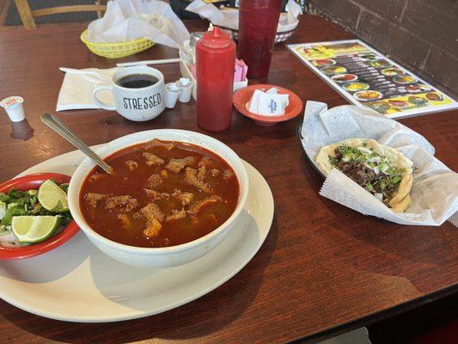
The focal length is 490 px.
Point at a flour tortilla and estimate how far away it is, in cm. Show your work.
Position in the image: (381, 150)
Edges: (323, 146), (411, 184)
Size in pixels = √((411 − 323)² + (184 − 146)²) = 96 px
Real size ≈ 13.6 cm
Distance = focal length × real size / size in pixels = 490 × 13.6 / 96 = 69.4 cm
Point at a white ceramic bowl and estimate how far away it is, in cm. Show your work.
Position in the image: (167, 251)
Edges: (80, 225), (247, 177)
Size in pixels = √((247 − 80)² + (225 − 177)²) = 174 px
Real size ≈ 18.8 cm
Distance = focal length × real size / size in pixels = 490 × 18.8 / 174 = 52.9 cm
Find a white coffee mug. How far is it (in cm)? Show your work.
Position in the image: (134, 95)
Edges: (92, 94), (163, 95)
Size in pixels = √((163 − 92)² + (95 − 94)²) = 71 px
Real size ≈ 11.1 cm
Distance = focal length × real size / size in pixels = 490 × 11.1 / 71 = 76.6 cm
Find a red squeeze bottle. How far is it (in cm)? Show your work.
Position in the image: (215, 80)
Edges: (213, 131), (216, 27)
Size in pixels = √((216 − 213)² + (131 − 27)²) = 104 px
Real size ≈ 15.4 cm
Distance = focal length × real size / size in pixels = 490 × 15.4 / 104 = 72.6 cm
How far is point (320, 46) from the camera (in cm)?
109.4
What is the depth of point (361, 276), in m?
0.58
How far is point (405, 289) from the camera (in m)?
0.57
